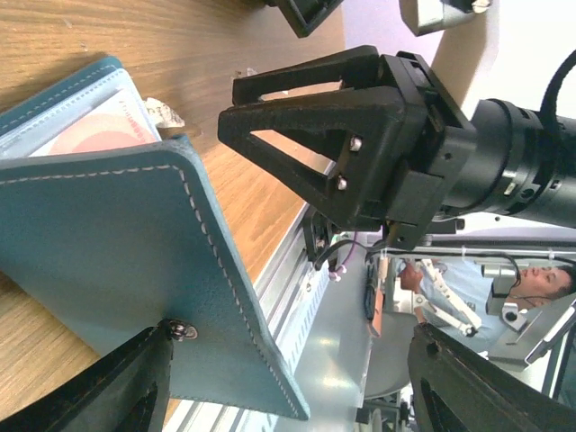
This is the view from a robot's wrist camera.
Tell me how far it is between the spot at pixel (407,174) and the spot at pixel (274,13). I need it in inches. 9.0 in
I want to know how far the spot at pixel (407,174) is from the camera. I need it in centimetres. 14.1 cm
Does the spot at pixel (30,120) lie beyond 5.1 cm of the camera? Yes
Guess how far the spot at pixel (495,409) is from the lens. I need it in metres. 0.057 m
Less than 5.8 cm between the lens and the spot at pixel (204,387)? No
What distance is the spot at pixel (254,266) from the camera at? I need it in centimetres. 26.6 cm
